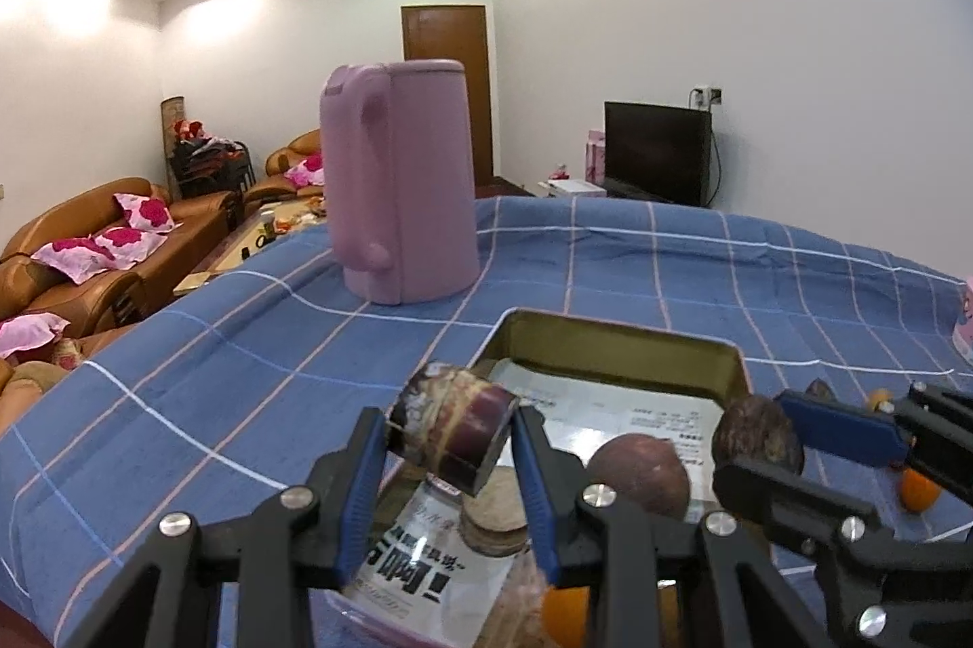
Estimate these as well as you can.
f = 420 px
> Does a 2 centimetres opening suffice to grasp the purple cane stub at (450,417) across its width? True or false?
False.
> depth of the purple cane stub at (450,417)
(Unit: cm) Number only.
10.9
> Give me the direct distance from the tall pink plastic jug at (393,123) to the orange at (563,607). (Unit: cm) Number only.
32.4
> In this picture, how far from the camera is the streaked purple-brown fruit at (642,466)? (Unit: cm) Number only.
13.8
